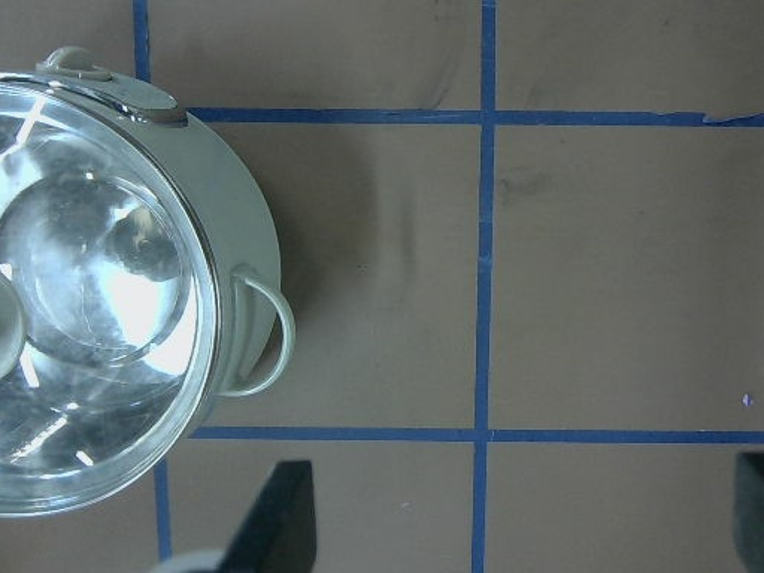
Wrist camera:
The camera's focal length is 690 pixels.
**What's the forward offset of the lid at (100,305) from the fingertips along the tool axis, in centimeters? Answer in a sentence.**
To be level with the lid at (100,305), the gripper must still advance 29.7 cm.

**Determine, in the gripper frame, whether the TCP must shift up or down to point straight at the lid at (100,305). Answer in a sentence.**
In the gripper's own frame, pointing straight at the lid at (100,305) requires the gripper to move down.

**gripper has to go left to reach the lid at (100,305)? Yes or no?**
yes

